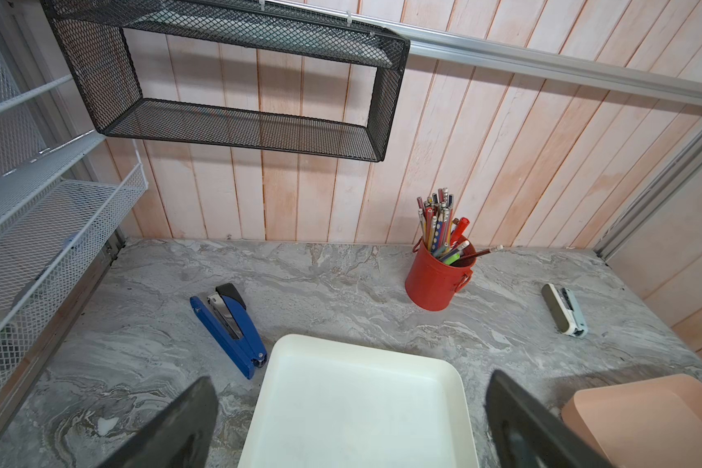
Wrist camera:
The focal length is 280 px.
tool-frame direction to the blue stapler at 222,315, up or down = Down
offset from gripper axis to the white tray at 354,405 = Right: 0.4 cm; down: 28.0 cm
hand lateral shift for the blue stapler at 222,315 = Left: 19.4 cm
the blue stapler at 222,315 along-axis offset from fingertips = 25.4 cm
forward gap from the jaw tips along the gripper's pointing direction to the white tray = 16.8 cm
